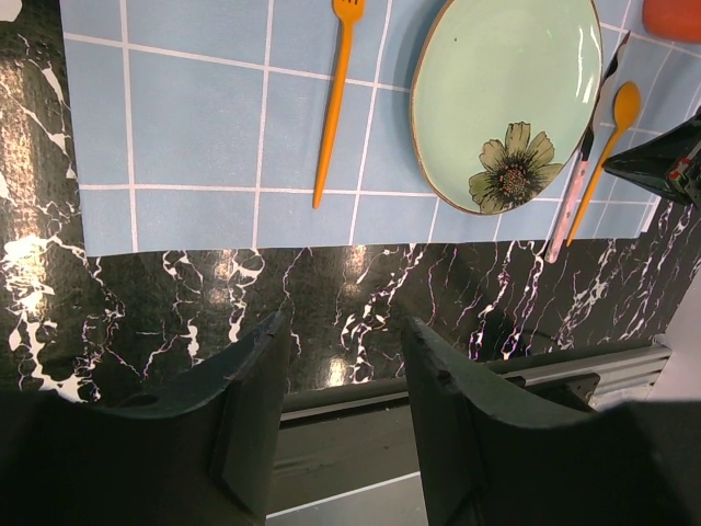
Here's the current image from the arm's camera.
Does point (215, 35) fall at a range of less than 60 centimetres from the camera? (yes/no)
yes
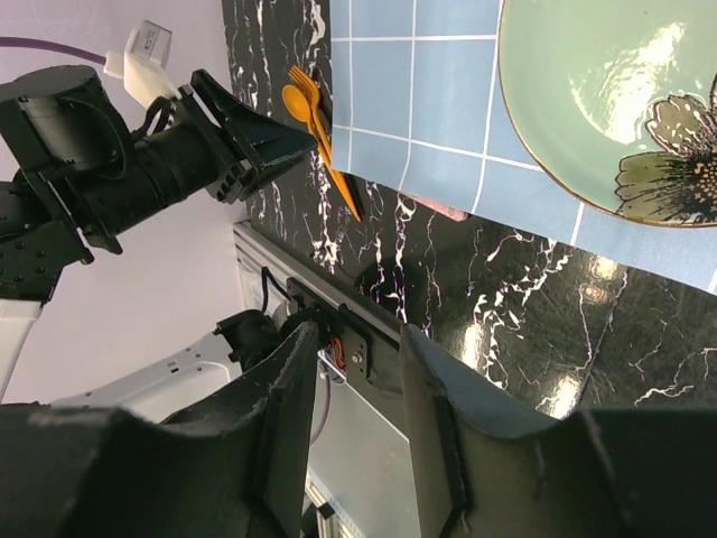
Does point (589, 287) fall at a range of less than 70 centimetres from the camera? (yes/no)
yes
